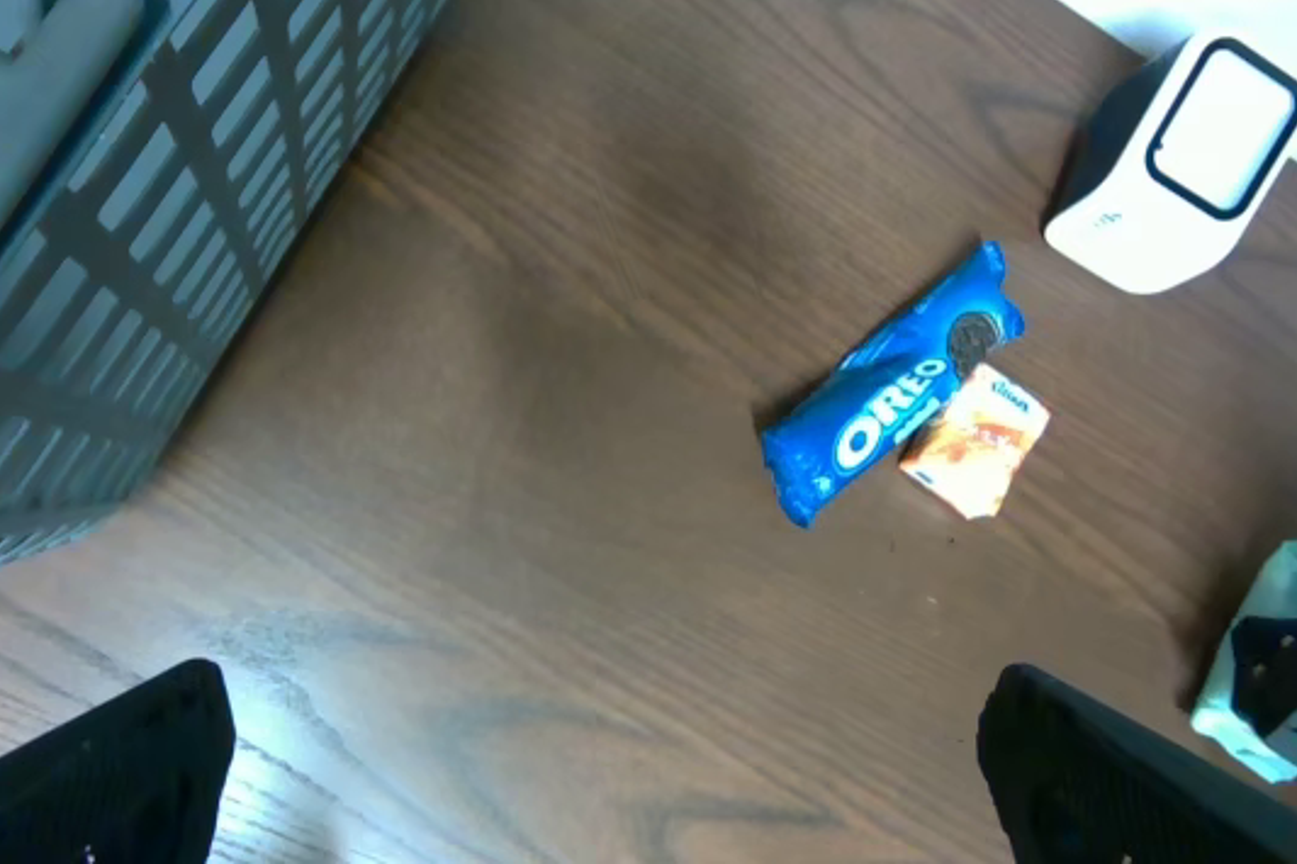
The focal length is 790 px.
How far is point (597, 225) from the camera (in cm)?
42.2
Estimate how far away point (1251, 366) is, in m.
0.519
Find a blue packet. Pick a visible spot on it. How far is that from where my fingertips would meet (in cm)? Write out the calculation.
Where the fingertips would meet: at (593, 707), depth ~ 9.5 cm
Blue packet: at (901, 373), depth ~ 41.4 cm
Forward = object depth - fingertip depth = 41.4 - 9.5 = 31.9 cm
Right of the fingertips ~ 15.8 cm
Down from the fingertips ~ -6.2 cm
Straight-line distance = sqrt(forward**2 + right**2 + down**2) = sqrt(31.9**2 + 15.8**2 + (-6.2)**2) = 36.1 cm
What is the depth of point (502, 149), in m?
0.415
